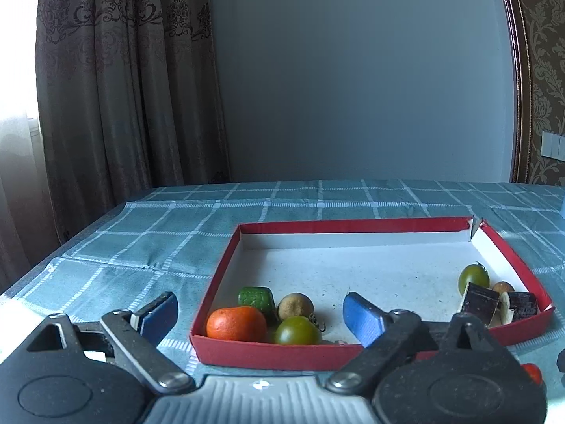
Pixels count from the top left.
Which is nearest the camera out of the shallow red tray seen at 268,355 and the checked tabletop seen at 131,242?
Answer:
shallow red tray
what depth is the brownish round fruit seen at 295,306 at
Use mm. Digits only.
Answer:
229
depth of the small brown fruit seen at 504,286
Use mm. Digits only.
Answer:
205
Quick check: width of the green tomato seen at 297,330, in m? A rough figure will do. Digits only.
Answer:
0.03
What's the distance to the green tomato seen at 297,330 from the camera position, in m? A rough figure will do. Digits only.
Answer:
0.20
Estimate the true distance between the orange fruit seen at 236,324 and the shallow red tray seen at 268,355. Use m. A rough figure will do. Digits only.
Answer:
0.03
